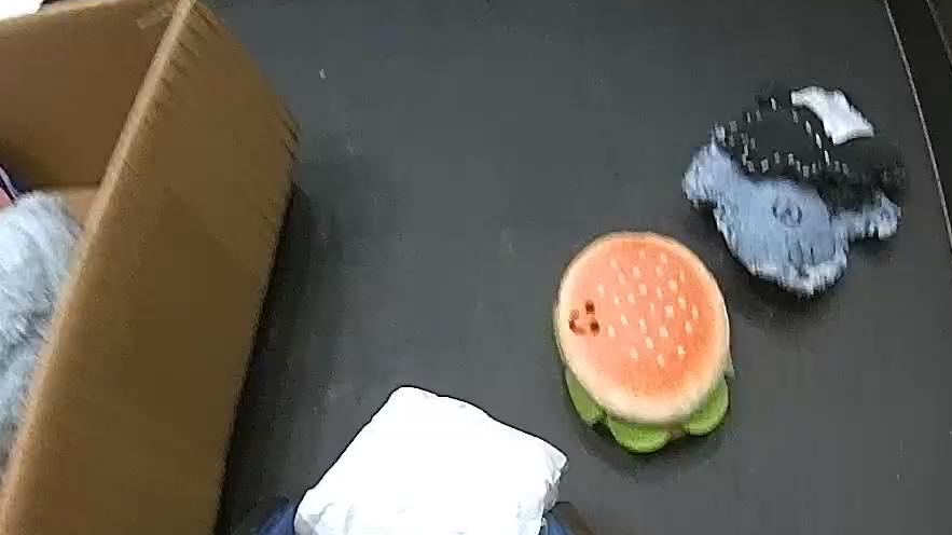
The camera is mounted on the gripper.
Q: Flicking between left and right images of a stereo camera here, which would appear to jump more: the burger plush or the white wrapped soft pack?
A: the white wrapped soft pack
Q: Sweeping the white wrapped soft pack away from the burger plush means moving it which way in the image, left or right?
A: left
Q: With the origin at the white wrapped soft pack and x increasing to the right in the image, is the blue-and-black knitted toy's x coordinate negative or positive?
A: positive
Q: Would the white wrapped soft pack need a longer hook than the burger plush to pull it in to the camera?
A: no
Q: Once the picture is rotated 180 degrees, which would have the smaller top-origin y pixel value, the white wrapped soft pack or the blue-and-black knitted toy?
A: the white wrapped soft pack
